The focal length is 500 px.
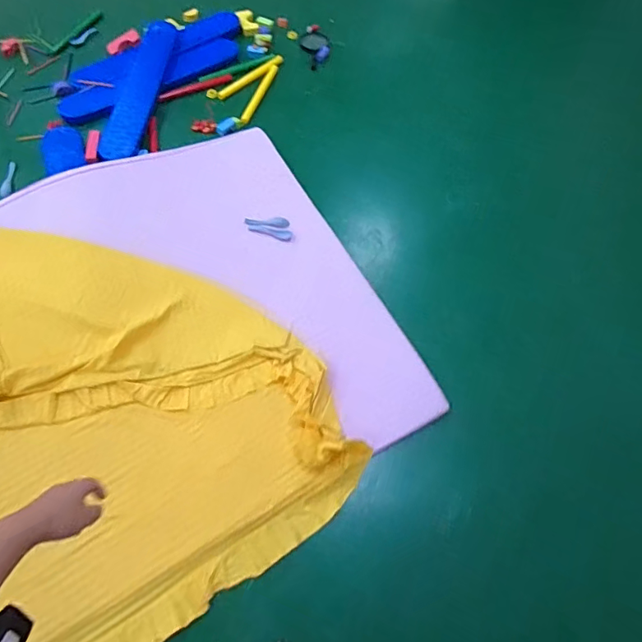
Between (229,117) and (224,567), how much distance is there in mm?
1671

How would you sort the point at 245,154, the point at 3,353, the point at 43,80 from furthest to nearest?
the point at 43,80
the point at 245,154
the point at 3,353

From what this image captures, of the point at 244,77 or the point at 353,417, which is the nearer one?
the point at 353,417

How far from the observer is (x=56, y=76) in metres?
2.12

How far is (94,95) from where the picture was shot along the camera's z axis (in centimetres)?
202.1

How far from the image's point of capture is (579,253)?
2.05 m

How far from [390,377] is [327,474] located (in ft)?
1.06

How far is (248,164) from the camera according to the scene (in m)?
1.82

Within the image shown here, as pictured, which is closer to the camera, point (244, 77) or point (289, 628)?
point (289, 628)

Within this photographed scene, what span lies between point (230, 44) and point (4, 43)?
3.527ft

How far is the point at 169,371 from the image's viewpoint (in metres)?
1.42

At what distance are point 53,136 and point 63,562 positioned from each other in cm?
149.4

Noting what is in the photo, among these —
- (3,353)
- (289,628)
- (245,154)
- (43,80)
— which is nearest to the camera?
(289,628)

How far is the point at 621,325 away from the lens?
6.642 ft

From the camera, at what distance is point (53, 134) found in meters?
1.83

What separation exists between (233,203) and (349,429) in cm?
87.3

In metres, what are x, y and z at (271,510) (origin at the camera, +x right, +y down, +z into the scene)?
(-0.129, 0.456, 1.299)

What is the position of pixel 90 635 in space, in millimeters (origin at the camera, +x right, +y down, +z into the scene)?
(-513, 682, 1173)

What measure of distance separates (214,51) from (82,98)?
639 millimetres

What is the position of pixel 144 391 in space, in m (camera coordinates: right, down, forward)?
(-0.492, 0.187, 1.383)

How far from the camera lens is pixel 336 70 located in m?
2.23

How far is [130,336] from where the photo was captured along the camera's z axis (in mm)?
1418

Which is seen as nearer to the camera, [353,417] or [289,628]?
[289,628]
